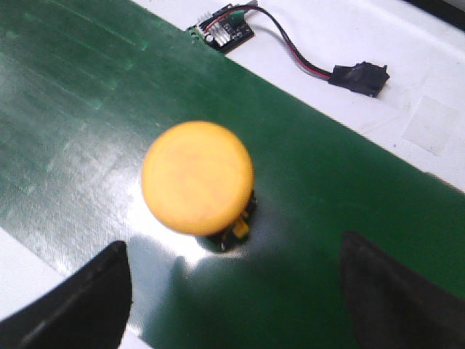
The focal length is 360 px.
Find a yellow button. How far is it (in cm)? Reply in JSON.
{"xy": [197, 170], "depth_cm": 12.5}
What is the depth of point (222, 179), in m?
0.123
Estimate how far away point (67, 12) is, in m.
0.221
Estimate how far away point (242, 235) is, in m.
0.181
